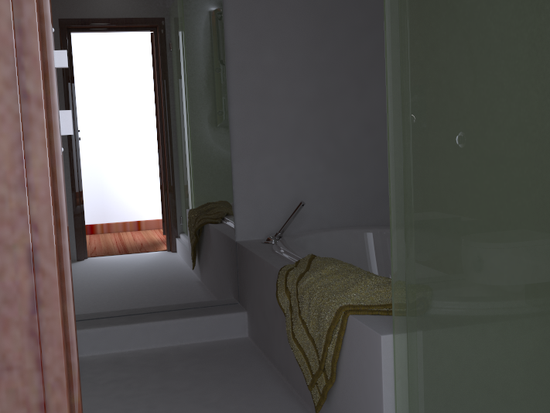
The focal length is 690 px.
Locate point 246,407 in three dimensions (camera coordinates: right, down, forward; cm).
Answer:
(-11, 74, 253)

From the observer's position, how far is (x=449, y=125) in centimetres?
153

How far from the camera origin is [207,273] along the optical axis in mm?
3477

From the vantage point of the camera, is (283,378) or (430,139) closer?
(430,139)

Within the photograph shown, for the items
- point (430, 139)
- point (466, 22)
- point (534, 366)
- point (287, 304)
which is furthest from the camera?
point (287, 304)

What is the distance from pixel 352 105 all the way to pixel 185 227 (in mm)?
1085

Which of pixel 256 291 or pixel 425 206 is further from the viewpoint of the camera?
pixel 256 291

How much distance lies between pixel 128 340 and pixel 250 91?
1364 mm

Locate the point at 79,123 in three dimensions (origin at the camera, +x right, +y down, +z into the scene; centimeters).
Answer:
(-93, -40, 324)

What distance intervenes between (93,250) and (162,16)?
118 centimetres

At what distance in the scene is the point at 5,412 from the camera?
2.26 feet

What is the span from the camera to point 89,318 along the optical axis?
3336 millimetres

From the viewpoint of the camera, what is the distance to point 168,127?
3.35m

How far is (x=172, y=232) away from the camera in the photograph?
3410mm

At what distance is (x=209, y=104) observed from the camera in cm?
340

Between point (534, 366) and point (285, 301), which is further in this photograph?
point (285, 301)

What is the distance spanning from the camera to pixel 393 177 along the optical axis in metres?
1.77

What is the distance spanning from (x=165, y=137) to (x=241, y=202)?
51cm

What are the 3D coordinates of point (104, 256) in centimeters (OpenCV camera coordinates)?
(-84, 25, 333)

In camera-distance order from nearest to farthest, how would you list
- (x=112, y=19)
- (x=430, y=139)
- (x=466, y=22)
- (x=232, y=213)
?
(x=466, y=22) < (x=430, y=139) < (x=112, y=19) < (x=232, y=213)

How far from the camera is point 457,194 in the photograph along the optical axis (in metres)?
1.52

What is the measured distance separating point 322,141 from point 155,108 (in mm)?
887

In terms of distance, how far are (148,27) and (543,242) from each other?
2.48m
